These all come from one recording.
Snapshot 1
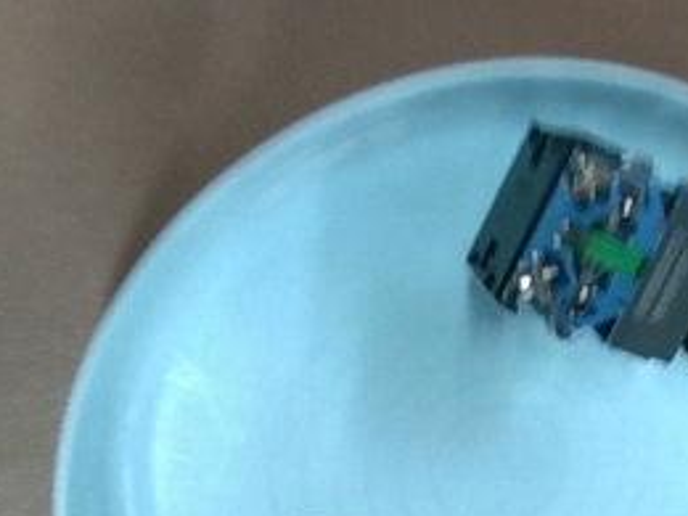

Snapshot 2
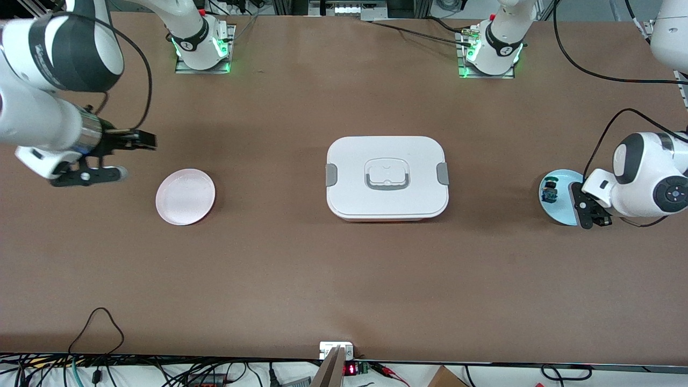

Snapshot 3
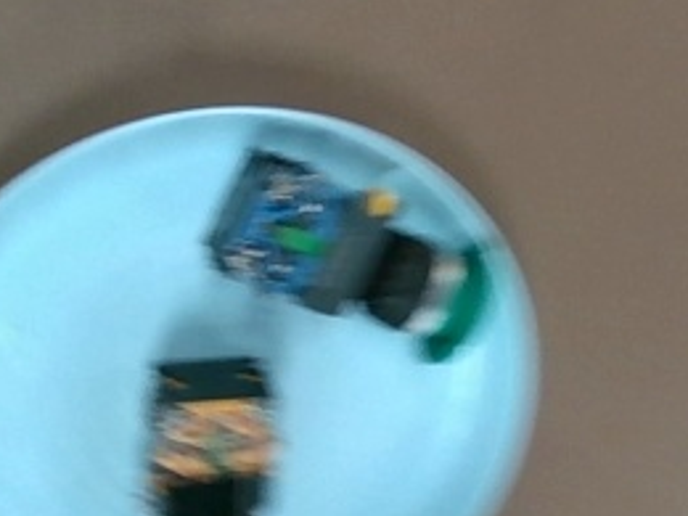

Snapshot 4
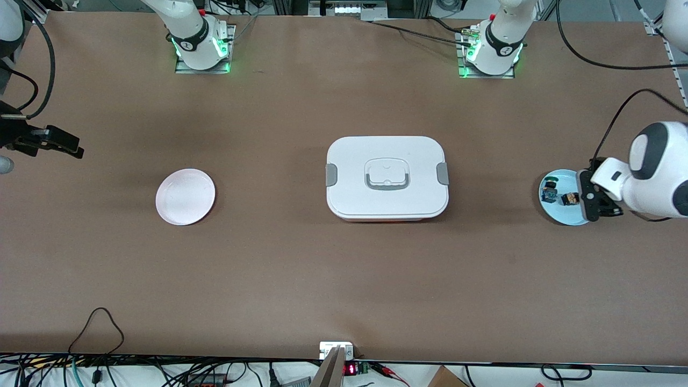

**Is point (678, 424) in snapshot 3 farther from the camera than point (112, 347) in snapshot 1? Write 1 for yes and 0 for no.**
1

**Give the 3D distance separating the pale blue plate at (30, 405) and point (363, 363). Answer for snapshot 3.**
Approximately 0.100 meters.

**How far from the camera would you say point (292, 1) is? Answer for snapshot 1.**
Approximately 0.198 meters.

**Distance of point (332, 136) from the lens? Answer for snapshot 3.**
Approximately 0.294 meters.

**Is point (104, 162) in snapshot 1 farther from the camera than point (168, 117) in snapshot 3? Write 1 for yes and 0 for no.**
0

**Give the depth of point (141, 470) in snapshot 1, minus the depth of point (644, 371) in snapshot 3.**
-0.145 meters.

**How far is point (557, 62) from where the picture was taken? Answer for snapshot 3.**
Approximately 0.316 meters.

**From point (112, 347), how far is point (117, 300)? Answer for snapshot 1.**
Approximately 0.011 meters.

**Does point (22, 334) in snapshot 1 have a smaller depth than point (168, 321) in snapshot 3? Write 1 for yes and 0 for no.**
1

